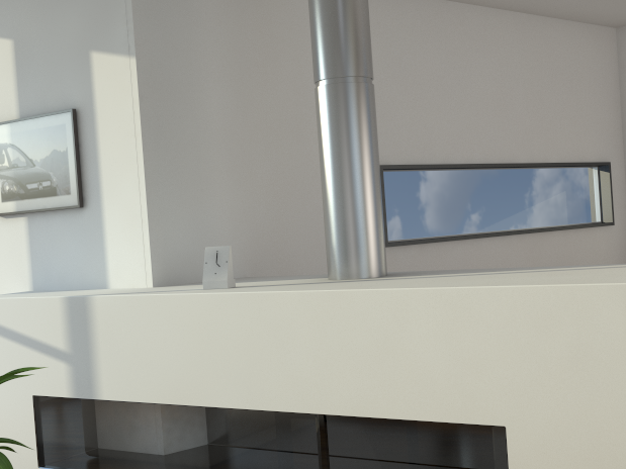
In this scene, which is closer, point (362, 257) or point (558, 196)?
point (362, 257)

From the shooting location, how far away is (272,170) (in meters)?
4.02

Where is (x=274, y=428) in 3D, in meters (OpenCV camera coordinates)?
(-0.12, 0.63, 2.94)

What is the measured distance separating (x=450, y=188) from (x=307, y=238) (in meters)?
1.10

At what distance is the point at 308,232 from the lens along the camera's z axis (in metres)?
4.13

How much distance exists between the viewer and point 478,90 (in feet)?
16.1

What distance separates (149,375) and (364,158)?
3.58 feet

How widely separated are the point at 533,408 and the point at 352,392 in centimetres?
58

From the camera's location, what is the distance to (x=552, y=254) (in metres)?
5.27

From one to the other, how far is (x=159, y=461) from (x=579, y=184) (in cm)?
346

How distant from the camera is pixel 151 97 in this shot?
366cm

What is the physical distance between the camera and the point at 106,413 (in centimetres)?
339

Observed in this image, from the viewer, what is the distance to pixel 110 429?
3379 mm

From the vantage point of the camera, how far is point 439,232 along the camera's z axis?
15.7 feet

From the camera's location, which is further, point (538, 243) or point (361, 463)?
point (538, 243)

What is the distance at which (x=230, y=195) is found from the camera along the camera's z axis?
3873 millimetres

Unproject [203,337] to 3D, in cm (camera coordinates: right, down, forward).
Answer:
(-37, 35, 307)

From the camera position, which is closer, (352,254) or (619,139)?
(352,254)

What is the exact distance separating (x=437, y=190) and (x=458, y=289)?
2344 millimetres

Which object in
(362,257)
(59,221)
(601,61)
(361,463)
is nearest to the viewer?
(361,463)

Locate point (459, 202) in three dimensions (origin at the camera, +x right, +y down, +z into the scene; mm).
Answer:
(809, -176, 4911)

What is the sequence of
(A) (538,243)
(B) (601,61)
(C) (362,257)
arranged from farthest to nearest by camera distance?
(B) (601,61) > (A) (538,243) > (C) (362,257)

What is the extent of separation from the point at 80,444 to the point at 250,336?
0.98m
